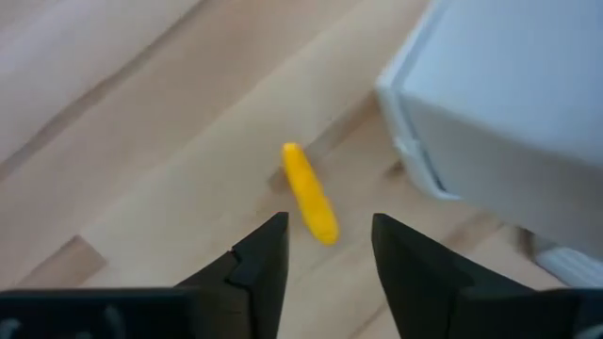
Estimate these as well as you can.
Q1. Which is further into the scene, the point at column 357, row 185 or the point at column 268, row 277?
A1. The point at column 357, row 185.

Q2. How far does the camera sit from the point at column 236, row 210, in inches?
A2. 7.4 in.

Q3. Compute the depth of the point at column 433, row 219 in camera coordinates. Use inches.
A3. 8.3 in.

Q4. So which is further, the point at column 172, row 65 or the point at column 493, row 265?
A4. The point at column 493, row 265.

